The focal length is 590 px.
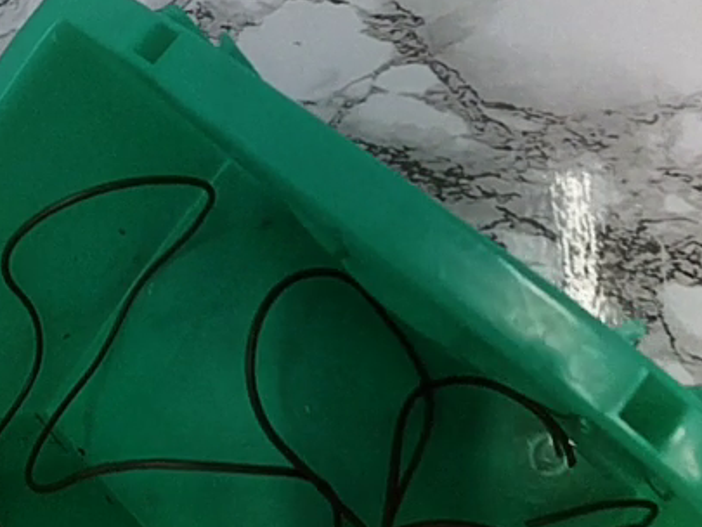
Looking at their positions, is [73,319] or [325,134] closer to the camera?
[325,134]

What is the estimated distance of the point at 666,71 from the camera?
14.3cm

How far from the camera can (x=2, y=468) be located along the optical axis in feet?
0.42

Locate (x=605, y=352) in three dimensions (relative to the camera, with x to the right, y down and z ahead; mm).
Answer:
(29, 10, 62)

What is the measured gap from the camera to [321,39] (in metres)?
0.17

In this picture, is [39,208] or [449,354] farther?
[449,354]

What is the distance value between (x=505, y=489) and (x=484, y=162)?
0.08 metres

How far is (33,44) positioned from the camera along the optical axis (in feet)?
0.31

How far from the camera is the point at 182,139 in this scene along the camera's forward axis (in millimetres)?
141

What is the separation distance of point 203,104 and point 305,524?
0.359 ft

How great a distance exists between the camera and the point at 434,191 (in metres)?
0.15

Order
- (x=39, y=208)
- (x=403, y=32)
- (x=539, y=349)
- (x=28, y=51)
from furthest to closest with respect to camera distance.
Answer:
(x=403, y=32) > (x=39, y=208) > (x=28, y=51) > (x=539, y=349)

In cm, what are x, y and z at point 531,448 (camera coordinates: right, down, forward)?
(4.4, 4.4, 13.2)

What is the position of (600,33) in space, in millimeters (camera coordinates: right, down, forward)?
(71, -67, 149)

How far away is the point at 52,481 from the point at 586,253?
156mm

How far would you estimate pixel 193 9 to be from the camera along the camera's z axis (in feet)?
0.61

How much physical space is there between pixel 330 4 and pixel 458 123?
5.9cm

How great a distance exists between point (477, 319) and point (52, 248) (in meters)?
0.11

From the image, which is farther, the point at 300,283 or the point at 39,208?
the point at 300,283

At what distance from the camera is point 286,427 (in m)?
0.15

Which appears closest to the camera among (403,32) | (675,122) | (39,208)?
(39,208)

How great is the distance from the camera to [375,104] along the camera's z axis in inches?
6.37

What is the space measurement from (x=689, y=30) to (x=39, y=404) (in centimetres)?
22.3
